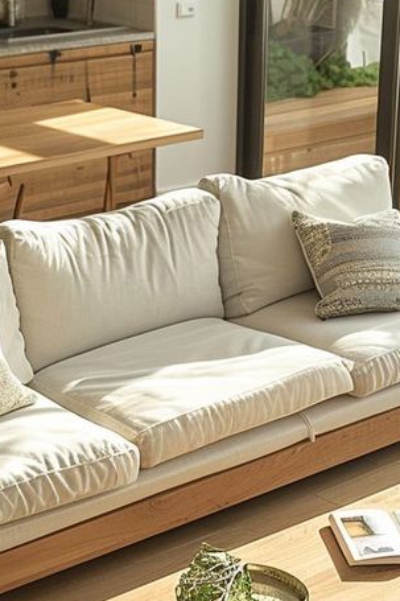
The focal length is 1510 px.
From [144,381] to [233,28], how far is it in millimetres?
3855

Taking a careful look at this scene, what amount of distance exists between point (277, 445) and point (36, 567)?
96cm

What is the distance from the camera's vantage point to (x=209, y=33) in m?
8.09

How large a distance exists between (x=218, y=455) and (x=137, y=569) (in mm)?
427

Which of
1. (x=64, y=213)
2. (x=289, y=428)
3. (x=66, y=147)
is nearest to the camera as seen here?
(x=289, y=428)

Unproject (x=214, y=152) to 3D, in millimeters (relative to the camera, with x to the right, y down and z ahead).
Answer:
(80, -816, 8330)

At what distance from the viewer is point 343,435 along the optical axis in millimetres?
5087

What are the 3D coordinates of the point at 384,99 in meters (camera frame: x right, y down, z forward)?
(0.91, -0.99, 7.49)

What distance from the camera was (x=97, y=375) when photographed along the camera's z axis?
4.80 meters

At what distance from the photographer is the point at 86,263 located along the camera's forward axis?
5034 mm

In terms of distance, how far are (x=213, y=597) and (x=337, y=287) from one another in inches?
79.2

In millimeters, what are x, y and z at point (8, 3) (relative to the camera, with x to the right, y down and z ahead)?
(-1036, -1609, 8096)

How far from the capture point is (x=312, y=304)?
5.52 meters

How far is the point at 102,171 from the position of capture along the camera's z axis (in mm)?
7918

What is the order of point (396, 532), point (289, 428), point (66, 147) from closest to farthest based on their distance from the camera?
point (396, 532) → point (289, 428) → point (66, 147)

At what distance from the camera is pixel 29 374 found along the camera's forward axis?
4.81 meters

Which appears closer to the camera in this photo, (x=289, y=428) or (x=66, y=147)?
(x=289, y=428)

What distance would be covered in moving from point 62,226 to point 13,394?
2.50 feet

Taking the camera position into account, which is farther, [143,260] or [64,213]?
[64,213]

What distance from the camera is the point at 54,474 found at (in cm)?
419

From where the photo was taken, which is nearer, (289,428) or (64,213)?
(289,428)

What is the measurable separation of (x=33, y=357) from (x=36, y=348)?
3cm

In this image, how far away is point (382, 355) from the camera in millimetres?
5117
